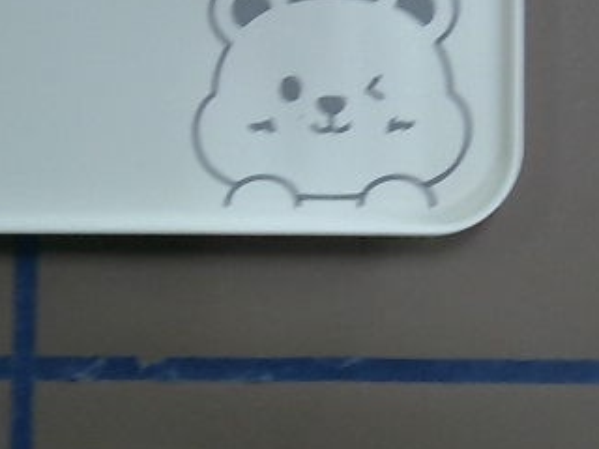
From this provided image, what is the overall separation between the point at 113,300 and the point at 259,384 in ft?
0.228

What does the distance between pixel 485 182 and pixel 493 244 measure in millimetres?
25

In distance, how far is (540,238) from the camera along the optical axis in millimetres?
351

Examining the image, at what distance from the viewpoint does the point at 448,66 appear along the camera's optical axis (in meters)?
0.354

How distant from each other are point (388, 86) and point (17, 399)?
0.655ft

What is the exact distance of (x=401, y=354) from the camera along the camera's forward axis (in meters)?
0.351

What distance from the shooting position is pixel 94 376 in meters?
0.357

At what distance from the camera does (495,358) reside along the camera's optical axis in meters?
0.349

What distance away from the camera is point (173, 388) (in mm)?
355

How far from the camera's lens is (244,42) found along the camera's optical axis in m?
0.360

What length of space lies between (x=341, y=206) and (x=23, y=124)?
137 millimetres

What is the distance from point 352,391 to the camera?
0.351 m

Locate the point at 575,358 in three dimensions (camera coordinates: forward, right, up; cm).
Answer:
(34.7, 11.1, -5.4)

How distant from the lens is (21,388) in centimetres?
35.8

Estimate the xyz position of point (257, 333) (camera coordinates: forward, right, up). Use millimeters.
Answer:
(354, -17, -45)

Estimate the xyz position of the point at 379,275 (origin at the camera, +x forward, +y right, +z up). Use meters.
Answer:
(0.353, 0.033, -0.021)

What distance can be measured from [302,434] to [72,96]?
0.169 m

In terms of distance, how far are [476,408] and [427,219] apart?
7.9 centimetres
